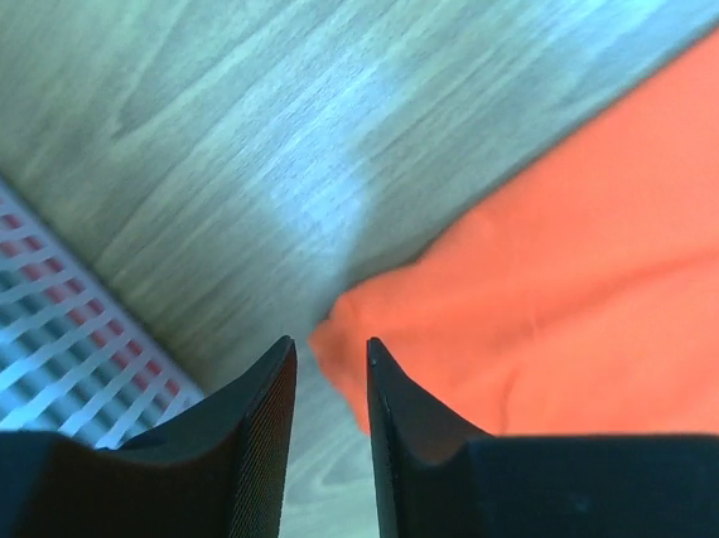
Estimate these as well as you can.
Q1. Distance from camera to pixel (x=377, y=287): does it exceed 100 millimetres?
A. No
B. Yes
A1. B

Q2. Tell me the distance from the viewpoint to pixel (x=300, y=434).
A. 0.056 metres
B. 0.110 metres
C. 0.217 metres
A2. C

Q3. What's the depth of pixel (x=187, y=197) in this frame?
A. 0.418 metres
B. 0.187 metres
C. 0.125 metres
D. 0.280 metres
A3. B

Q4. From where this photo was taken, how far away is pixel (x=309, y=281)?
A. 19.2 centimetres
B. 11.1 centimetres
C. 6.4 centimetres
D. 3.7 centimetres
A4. A

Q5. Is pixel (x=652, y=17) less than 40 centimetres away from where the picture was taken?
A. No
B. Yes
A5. B

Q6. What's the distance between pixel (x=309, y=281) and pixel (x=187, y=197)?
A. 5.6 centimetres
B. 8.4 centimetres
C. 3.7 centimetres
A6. A

